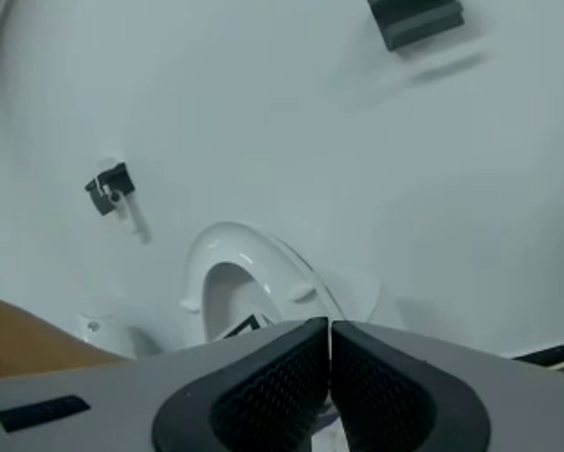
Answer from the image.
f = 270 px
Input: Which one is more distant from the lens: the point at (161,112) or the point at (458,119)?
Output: the point at (161,112)
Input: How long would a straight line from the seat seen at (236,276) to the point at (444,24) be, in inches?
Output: ~24.6 inches
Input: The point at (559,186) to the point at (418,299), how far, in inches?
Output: ~17.9 inches
